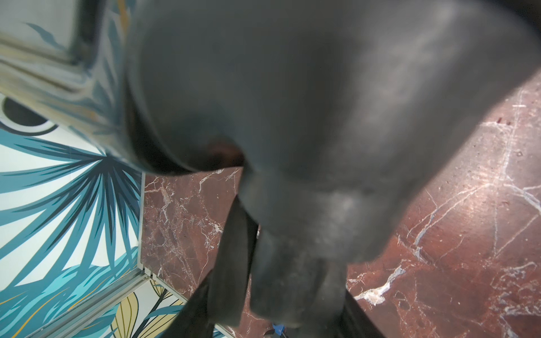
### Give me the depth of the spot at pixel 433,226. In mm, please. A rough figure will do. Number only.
215

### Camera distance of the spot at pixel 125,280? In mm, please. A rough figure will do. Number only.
474

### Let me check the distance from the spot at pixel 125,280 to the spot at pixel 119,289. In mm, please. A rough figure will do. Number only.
23

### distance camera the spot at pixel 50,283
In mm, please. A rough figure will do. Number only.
345

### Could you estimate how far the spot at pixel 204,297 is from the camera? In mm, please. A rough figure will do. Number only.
73

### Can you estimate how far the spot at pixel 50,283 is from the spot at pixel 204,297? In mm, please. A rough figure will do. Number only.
489

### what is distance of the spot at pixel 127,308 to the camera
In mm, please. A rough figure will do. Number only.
450

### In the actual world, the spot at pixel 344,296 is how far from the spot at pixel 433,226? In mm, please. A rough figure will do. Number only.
222

